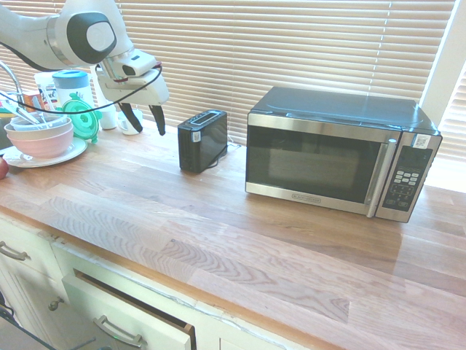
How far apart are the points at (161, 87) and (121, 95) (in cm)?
12.8
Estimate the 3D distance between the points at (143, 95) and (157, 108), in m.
0.047
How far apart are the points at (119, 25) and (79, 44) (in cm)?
12.2
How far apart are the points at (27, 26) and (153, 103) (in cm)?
26.6
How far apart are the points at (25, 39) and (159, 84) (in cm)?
25.0
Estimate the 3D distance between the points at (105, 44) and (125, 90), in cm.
15.0
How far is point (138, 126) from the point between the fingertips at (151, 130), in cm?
4.2
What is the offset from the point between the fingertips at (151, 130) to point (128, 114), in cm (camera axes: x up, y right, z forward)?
4.1, -5.6, -2.0
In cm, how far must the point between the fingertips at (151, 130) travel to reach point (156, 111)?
9.2
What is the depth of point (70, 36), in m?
0.505
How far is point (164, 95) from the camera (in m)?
0.666
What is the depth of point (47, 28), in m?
0.517
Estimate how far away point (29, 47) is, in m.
0.539
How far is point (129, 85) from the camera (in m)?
0.681
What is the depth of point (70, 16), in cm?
50.6
